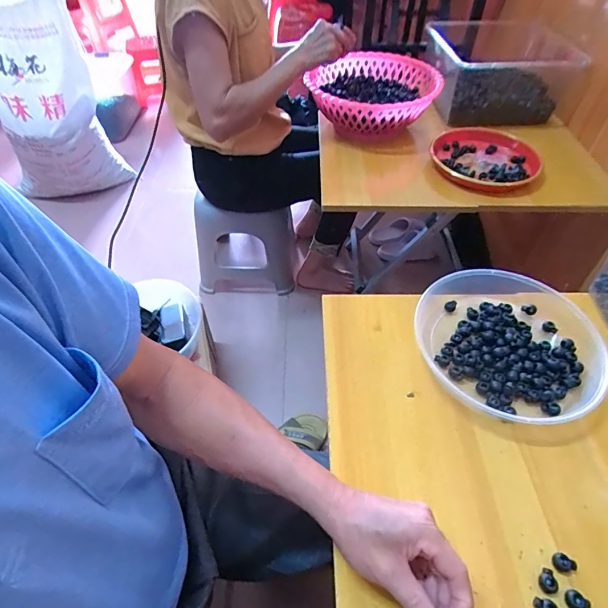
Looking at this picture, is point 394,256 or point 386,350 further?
point 394,256

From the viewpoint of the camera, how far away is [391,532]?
0.333 metres

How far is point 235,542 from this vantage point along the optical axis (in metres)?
0.486

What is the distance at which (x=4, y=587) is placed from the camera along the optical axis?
8.14 inches

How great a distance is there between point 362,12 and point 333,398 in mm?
2375

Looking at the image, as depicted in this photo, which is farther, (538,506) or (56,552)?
(538,506)

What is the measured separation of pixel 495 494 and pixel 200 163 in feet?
3.237

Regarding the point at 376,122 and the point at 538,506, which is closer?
the point at 538,506

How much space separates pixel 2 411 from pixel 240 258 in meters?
1.270

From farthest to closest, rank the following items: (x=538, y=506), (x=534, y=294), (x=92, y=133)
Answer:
(x=92, y=133), (x=534, y=294), (x=538, y=506)

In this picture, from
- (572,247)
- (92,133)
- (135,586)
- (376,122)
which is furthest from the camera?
(92,133)

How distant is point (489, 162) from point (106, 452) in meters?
0.900

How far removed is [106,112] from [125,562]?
6.393ft

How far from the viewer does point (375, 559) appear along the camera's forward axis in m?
0.330

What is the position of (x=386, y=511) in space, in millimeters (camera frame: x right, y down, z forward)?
(73, 183, 347)

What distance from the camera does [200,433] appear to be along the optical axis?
1.298ft

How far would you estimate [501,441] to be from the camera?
455 mm

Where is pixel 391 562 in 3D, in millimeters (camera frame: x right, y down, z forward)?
(72, 214, 327)

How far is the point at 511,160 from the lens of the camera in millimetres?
854

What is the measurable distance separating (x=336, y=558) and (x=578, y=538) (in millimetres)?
244

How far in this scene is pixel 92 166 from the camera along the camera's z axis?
5.438 feet

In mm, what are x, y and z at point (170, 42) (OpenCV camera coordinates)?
(-250, -488, 732)

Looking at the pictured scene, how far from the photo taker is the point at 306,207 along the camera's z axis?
1389 mm
